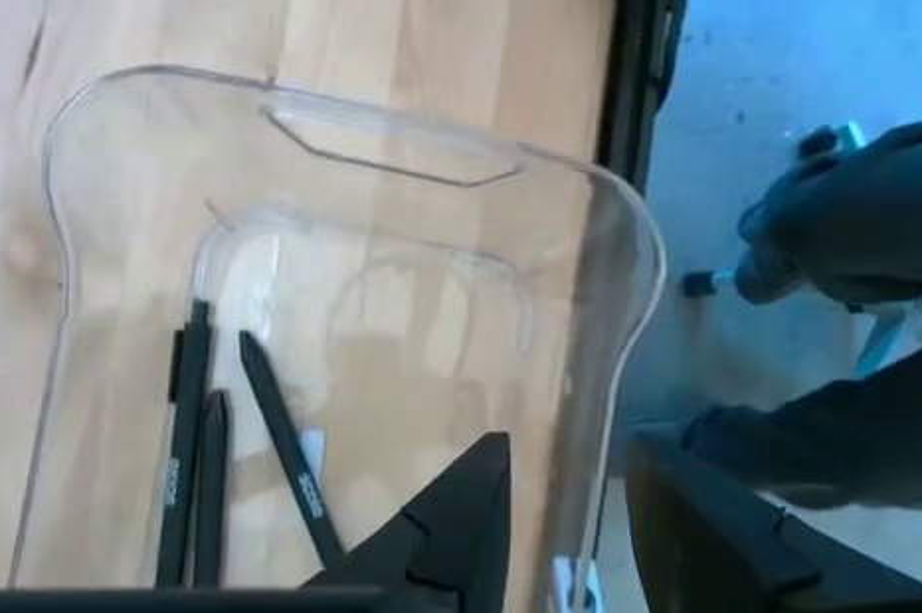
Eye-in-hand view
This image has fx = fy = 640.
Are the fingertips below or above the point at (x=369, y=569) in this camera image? above
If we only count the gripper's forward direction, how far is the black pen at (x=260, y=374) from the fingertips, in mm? 150 mm
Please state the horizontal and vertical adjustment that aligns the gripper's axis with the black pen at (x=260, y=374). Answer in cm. left 11.2 cm, down 4.0 cm
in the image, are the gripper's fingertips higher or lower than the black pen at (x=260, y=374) lower
